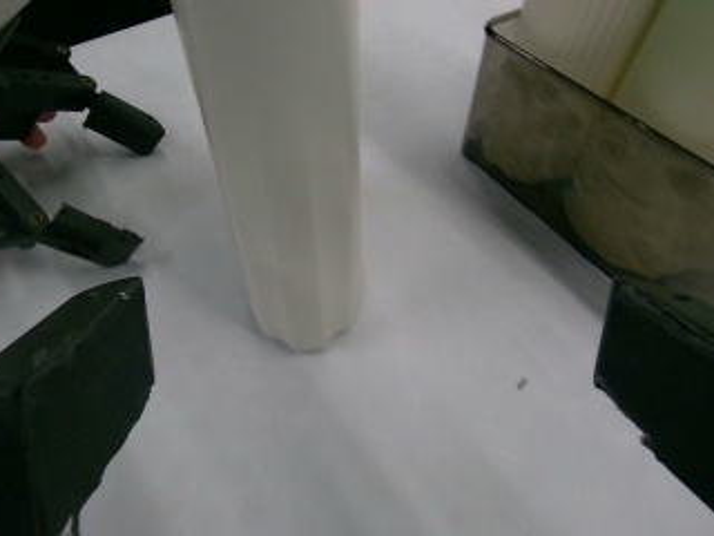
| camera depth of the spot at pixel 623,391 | 85 millimetres |
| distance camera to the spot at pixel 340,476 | 186 millimetres |
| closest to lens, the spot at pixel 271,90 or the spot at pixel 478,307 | the spot at pixel 271,90 |
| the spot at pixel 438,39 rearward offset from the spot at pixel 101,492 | 182 millimetres |
